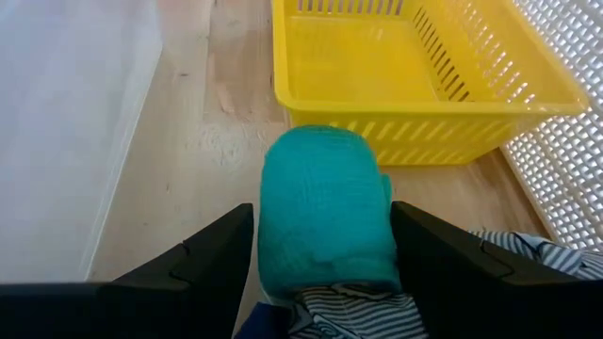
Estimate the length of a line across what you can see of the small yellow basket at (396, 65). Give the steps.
Real size ≈ 11.9 cm
Edges: (273, 83), (578, 83)
Apparent size = 578 − 273 = 305 px
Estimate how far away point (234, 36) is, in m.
0.206
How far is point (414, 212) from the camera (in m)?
0.096
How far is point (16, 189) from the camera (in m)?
0.134
